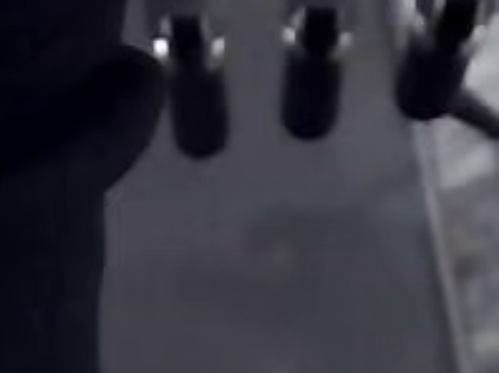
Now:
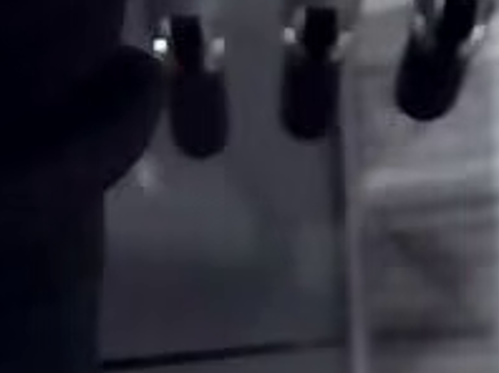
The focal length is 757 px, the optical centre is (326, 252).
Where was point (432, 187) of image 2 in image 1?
out of view
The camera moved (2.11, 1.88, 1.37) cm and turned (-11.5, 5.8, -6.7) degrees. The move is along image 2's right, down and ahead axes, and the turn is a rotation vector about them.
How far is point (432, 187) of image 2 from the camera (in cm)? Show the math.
Match in image 1: out of view, so can't triangulate
Depth by eye: about 65.7 cm
